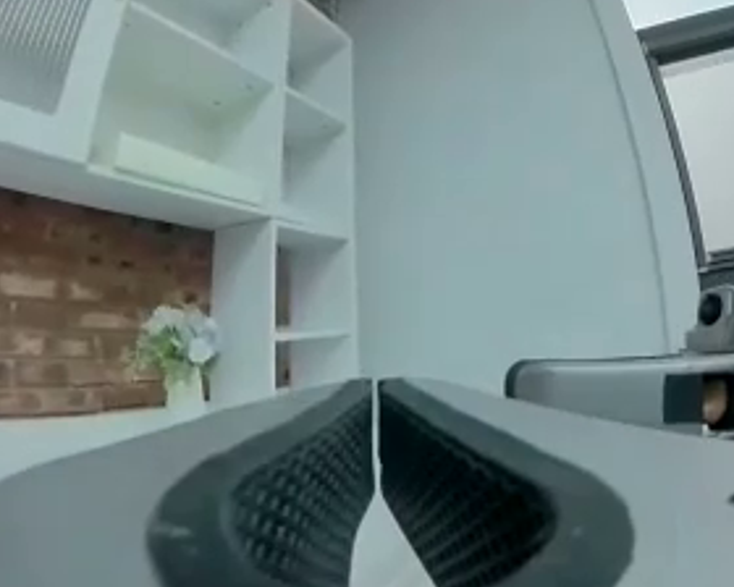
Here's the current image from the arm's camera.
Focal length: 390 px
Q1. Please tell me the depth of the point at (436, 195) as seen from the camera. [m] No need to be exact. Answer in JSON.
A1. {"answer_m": 1.29}

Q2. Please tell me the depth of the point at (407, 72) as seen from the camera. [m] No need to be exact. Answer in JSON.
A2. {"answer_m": 1.33}

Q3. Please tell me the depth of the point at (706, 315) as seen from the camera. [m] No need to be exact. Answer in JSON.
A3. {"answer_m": 0.18}

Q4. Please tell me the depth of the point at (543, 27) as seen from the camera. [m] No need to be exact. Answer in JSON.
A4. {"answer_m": 1.06}

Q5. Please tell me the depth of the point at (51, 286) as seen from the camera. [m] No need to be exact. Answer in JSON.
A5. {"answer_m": 0.71}

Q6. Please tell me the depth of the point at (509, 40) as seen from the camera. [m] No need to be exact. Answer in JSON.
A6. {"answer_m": 1.13}

